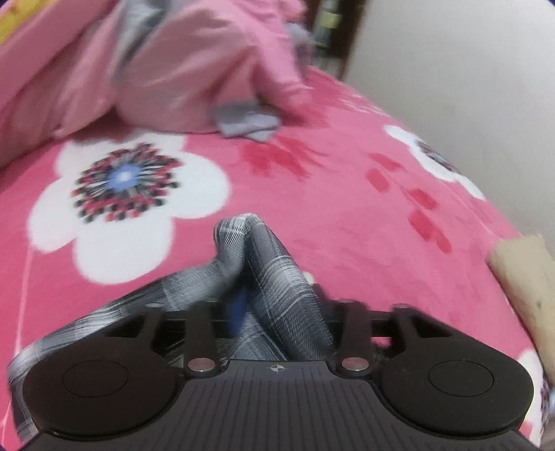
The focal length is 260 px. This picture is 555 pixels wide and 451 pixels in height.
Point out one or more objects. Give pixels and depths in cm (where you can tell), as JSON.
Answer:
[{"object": "pink floral bedspread", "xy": [347, 207], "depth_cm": 32.5}, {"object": "crumpled pink quilt", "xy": [156, 62], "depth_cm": 24.9}, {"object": "grey plaid garment", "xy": [263, 263]}]

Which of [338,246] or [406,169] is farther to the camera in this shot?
[406,169]

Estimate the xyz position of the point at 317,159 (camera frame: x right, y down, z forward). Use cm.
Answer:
(6.0, -10.5, 38.6)

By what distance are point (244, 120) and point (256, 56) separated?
0.331ft

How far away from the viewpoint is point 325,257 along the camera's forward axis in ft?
0.838

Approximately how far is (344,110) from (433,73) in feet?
3.140

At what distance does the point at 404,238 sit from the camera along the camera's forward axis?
0.318 metres

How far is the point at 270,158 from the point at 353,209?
0.431ft

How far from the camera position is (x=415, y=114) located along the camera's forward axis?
4.013 ft

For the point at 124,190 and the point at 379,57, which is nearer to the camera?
the point at 124,190

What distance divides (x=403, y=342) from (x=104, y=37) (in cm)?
43.4

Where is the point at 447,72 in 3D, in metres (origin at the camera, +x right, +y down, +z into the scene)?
(0.891, -0.822, 0.970)

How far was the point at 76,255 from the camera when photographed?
0.579ft

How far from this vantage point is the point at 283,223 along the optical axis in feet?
0.897

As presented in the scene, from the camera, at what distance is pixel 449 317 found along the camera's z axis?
0.239 metres

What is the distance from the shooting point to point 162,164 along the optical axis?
280mm

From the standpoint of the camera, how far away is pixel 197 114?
0.323 metres

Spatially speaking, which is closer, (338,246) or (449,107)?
(338,246)
